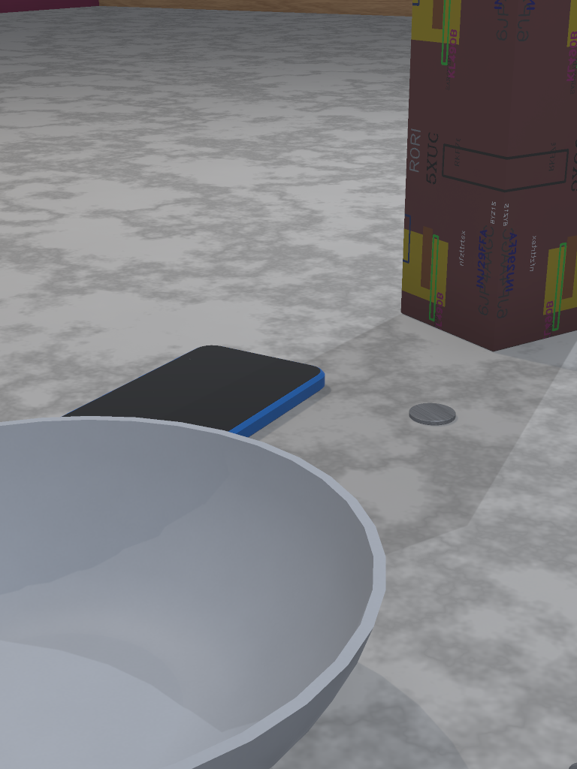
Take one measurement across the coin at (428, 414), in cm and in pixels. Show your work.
Actual size ≈ 2.0 cm
Endpoints: (409, 414), (455, 414)
Apparent size = 455 - 409 = 46 px
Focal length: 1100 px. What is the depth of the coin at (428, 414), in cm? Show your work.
Depth = focal length · actual size / apparent size = 1100 · 2.0 / 46 = 47.8 cm
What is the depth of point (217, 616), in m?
0.315
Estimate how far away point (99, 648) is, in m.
0.311
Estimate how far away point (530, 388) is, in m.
0.501
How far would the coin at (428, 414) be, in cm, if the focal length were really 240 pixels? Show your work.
Depth = focal length · actual size / apparent size = 240 · 2.0 / 46 = 10.4 cm
